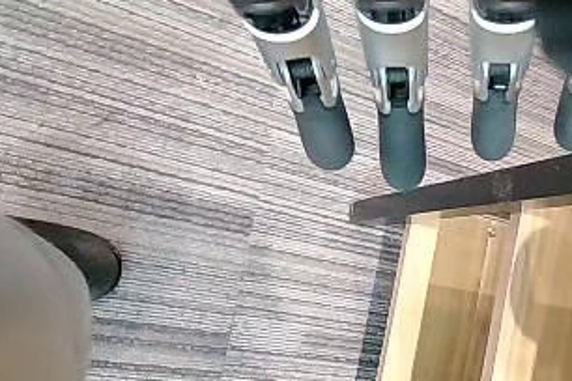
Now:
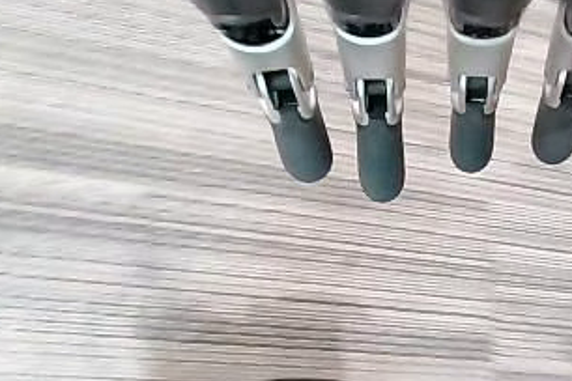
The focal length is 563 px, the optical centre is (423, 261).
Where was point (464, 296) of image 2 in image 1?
[232, 172]
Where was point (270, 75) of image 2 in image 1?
on the gripper
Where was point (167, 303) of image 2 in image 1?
out of view
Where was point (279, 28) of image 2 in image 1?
on the gripper
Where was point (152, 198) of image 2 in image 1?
out of view
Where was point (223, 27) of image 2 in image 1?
on the gripper
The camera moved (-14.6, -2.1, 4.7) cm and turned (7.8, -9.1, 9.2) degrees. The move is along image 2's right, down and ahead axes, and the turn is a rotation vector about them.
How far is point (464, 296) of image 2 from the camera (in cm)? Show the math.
In image 1: (232, 172)
Lens distortion: small
With the camera's turn undone = (232, 172) rotated by (-7.8, 9.1, -9.2) degrees = (323, 274)
Disparity in x = 323 - 464 = -141 px
Pixels from centre = 323 - 423 = -100 px
Depth = (focal length * move right - pixels from centre * move ahead) / disparity = (563 * (-14.6) - (-100) * 4.7) / (-141) = (-8219.8 - (-470)) / (-141) = -7749.8 / (-141) = 55.0 cm
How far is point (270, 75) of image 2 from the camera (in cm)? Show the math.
In image 1: it moves with the camera, so can't triangulate
Depth: about 13.5 cm
